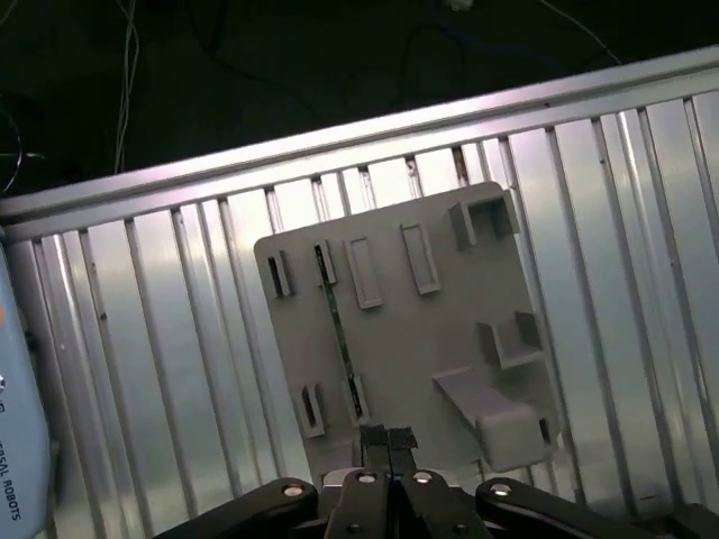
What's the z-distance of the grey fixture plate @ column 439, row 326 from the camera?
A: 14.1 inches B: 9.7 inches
A

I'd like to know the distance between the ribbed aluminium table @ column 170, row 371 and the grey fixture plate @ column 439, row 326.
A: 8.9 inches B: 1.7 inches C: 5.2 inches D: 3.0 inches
A

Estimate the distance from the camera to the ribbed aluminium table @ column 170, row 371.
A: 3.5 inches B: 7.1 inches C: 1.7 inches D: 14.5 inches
D

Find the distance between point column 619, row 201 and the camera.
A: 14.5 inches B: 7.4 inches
A

